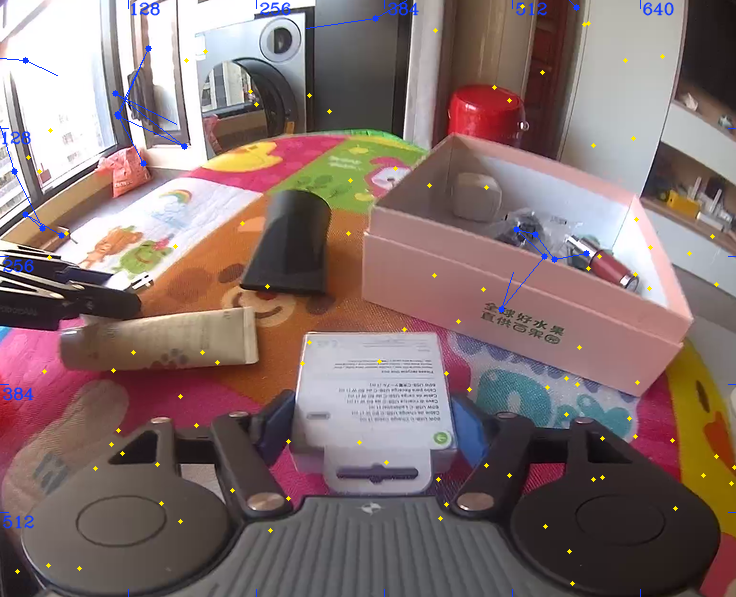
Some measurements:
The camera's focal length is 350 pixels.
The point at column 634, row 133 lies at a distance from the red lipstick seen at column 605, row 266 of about 149.9 cm.
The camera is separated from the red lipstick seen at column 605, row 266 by 22.1 cm.
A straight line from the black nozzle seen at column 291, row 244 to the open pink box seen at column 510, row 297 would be 14.1 cm long.
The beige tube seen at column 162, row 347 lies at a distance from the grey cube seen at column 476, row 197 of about 27.5 cm.
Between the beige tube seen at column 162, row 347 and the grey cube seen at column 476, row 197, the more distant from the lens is the grey cube.
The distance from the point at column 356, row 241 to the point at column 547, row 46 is 175.3 cm.
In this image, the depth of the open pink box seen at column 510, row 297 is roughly 17.9 cm.
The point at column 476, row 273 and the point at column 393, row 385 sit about 8.5 cm from each other.
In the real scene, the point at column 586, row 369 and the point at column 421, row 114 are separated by 112.9 cm, point to point.
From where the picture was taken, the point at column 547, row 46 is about 122.6 cm away.
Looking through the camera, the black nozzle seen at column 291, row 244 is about 23.0 cm away.
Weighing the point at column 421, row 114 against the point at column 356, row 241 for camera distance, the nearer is the point at column 356, row 241.
